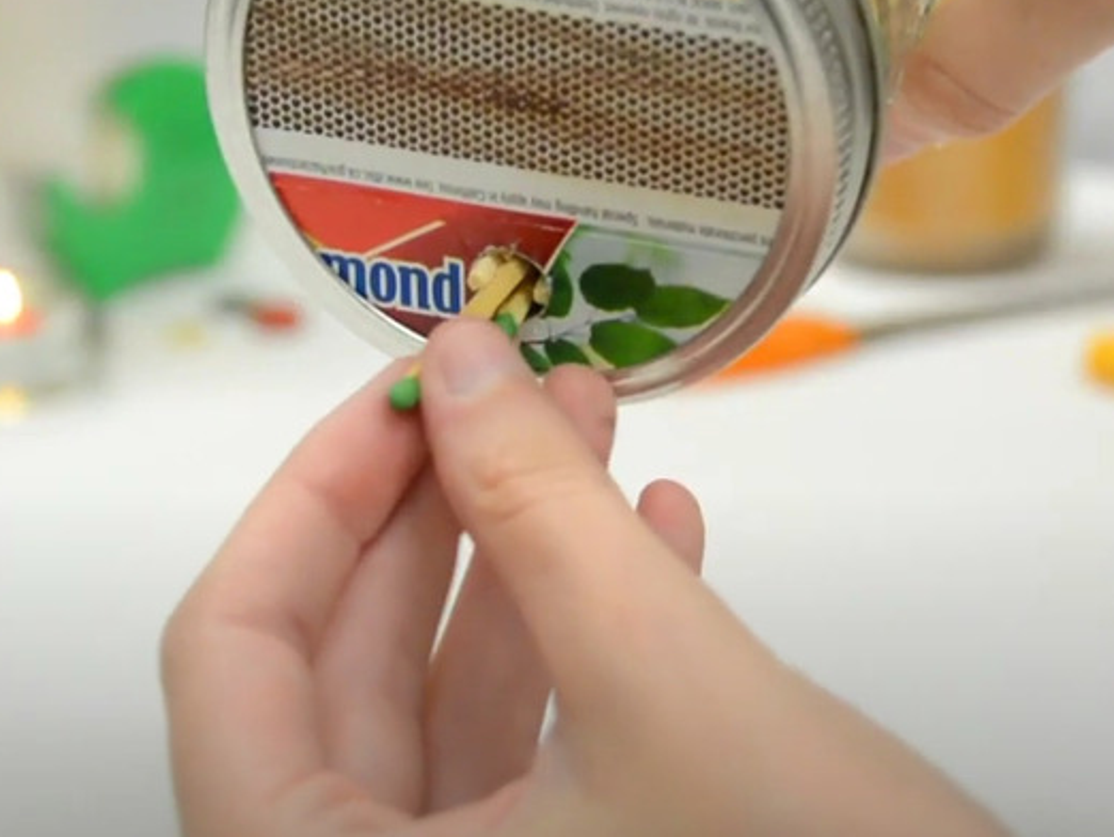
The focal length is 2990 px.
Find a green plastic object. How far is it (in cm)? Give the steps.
Pixel: (146, 186)
Endpoints: (103, 299), (191, 62)
Size in pixels = √((191 - 103)² + (299 - 62)²) = 253 px
Real size ≈ 6.7 cm
Depth = focal length · real size / size in pixels = 2990 · 6.7 / 253 = 79.2 cm
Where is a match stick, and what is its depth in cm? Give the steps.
Pixel: (483, 306)
Endpoints: (393, 406), (532, 270)
Size in pixels = √((532 - 393)² + (406 - 270)²) = 194 px
Real size ≈ 2.9 cm
Depth = focal length · real size / size in pixels = 2990 · 2.9 / 194 = 44.7 cm
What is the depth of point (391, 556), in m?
0.486
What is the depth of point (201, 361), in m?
0.739
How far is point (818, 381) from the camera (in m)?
0.711
